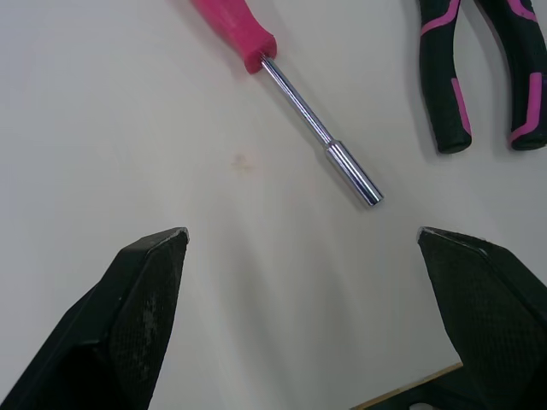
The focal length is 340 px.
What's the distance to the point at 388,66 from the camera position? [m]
Somewhere near 0.161 m.
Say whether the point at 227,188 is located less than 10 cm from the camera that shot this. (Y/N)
N
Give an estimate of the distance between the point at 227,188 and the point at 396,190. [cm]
The distance is about 7.8 cm.
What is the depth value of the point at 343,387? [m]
It's about 0.143 m away.
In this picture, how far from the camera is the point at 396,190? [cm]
About 15.3 cm from the camera.
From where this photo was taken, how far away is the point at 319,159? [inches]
Estimated at 6.2 in.
